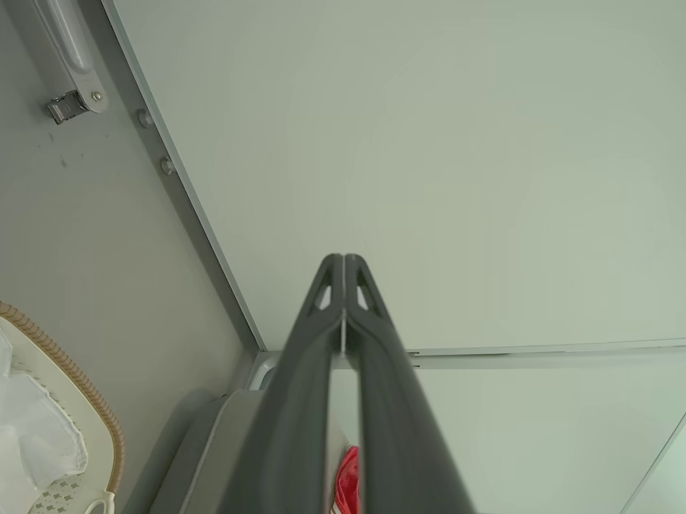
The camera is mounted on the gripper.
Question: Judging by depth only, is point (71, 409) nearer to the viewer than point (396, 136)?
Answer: Yes

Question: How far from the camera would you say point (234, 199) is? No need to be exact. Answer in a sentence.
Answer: Point (234, 199) is at a depth of 70 cm.

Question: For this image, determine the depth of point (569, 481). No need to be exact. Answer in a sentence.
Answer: The z-distance from the camera to point (569, 481) is 108 cm.

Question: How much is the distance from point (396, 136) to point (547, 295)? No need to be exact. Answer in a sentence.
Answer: The segment joining point (396, 136) and point (547, 295) has a length of 47 cm.

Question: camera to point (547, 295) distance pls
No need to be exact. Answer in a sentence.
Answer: Seen from the camera, point (547, 295) lies at a depth of 73 cm.

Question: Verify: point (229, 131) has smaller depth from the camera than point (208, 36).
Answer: No

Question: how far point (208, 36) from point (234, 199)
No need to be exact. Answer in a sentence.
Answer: The actual distance between point (208, 36) and point (234, 199) is close to 29 cm.

